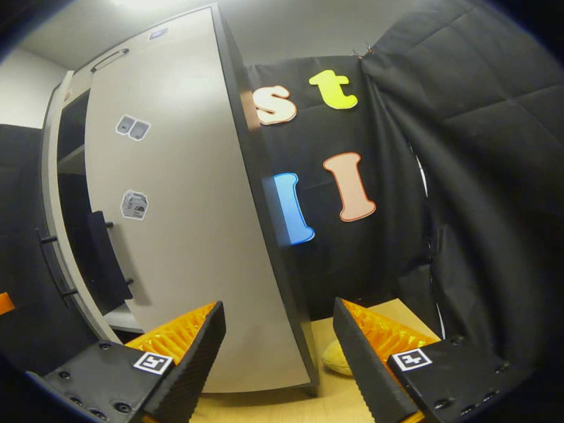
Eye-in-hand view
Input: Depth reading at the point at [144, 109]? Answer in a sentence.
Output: The depth of the point at [144, 109] is 234 mm.
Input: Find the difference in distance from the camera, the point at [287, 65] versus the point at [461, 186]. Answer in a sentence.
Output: The distance from the camera to the point at [287, 65] exceeds that to the point at [461, 186] by 289 mm.
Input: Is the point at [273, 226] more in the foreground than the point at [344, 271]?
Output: Yes.
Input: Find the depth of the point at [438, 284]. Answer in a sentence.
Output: The point at [438, 284] has a depth from the camera of 733 mm.
